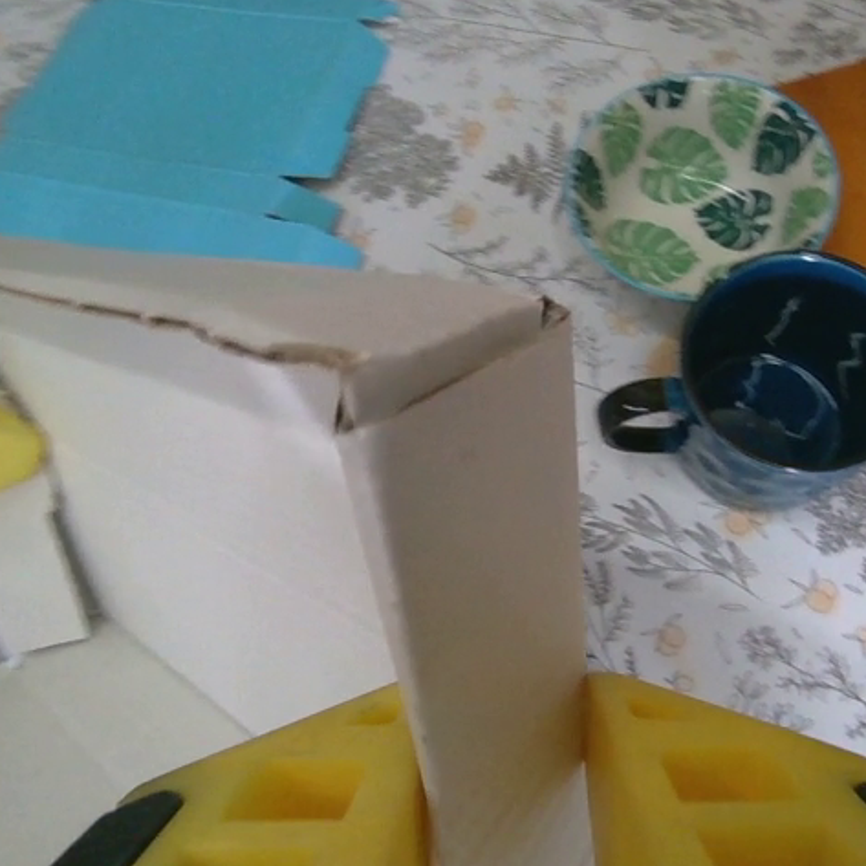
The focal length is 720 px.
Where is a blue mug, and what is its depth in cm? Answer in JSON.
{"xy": [799, 383], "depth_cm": 33.3}
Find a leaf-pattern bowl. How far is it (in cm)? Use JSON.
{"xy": [702, 173], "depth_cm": 37.3}
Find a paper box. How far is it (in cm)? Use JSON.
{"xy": [416, 509], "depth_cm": 5.7}
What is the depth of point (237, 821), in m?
0.061
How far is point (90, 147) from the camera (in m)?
0.434
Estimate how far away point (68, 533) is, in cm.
21.9
